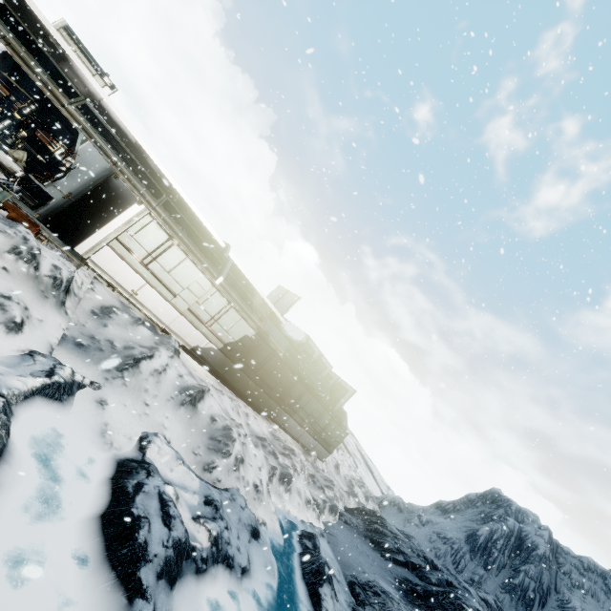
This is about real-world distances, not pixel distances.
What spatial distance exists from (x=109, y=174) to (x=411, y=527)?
33.9 metres

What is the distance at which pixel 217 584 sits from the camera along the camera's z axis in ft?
18.3

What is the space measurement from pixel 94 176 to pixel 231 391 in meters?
10.3

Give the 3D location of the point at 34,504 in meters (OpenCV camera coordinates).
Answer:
(-3.70, 2.72, 4.18)

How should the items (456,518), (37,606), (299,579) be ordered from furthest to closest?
(456,518)
(299,579)
(37,606)

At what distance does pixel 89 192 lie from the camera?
993 centimetres

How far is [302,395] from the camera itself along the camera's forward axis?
17562 mm

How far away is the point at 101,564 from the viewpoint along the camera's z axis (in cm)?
399

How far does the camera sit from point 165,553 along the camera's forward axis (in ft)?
15.2

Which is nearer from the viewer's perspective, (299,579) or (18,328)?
(18,328)

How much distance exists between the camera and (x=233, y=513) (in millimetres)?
7617

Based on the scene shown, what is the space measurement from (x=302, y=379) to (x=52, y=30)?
17.6 metres

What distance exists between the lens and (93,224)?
1025 centimetres

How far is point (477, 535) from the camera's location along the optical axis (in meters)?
26.2

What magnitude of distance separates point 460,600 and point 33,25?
2573 centimetres

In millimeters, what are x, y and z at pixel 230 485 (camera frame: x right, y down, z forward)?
(-2097, 5035, 8547)

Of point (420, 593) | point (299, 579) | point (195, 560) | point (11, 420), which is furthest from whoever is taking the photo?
point (420, 593)

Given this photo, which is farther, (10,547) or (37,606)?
(10,547)

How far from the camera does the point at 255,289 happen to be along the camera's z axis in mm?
17094

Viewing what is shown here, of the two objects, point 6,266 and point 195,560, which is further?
point 6,266

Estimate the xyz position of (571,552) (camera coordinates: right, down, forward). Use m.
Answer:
(23.25, 21.58, 26.72)

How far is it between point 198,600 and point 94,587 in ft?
6.18

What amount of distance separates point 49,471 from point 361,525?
53.3 feet
